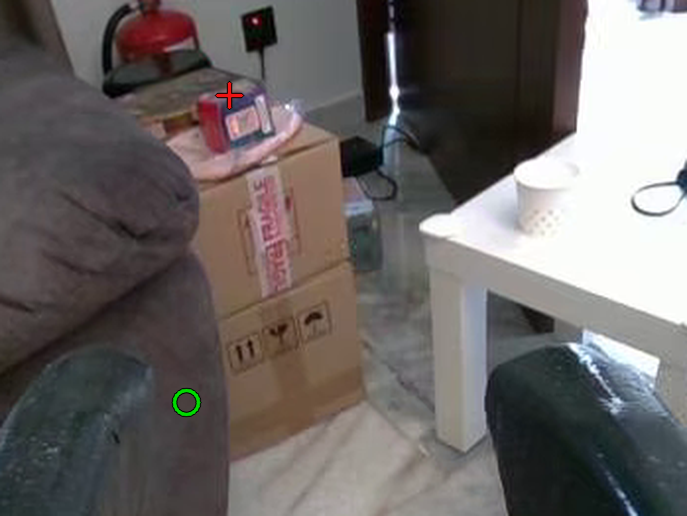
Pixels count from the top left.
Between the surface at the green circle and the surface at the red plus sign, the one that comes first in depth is the surface at the green circle.
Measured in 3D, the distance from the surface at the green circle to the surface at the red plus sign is 15.1 inches.
